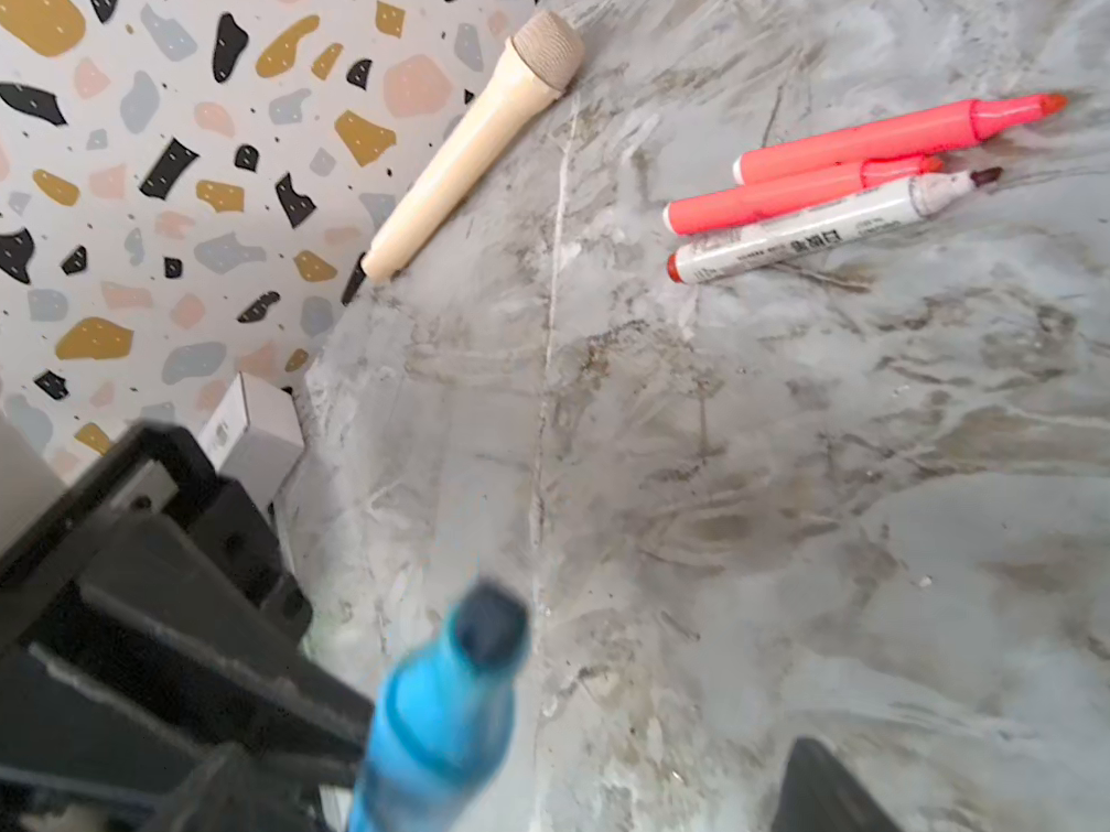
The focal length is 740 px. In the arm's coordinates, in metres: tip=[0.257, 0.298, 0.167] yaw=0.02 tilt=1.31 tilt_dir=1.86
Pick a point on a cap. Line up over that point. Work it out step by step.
Cap: at (492, 614)
Where the gripper would land: (522, 782)
Offset right in the picture ≈ 0.029 m (as if seen from straight overhead; perspective puts the point's pixel left of the landing spot)
Offset up in the picture ≈ 0.001 m
Picture right, in the arm's axes = (cos(yaw), sin(yaw)) = (cos(0.02), sin(0.02)) = (1.000, 0.020)
Picture up, in the arm's axes = (-sin(yaw), cos(yaw)) = (-0.020, 1.000)
Move = offset right × picture right + offset up × picture up = 0.029 × (1.000, 0.020) + 0.001 × (-0.020, 1.000) = (0.029, 0.002) m
Target = tip + move = (0.257, 0.298) + (0.029, 0.002) = (0.286, 0.300) m
Distance to move = √(0.029² + 0.002²) = 0.029 m
Lined up to begin with (within 0.02 m)? 0.029 ≥ 0.02, so no
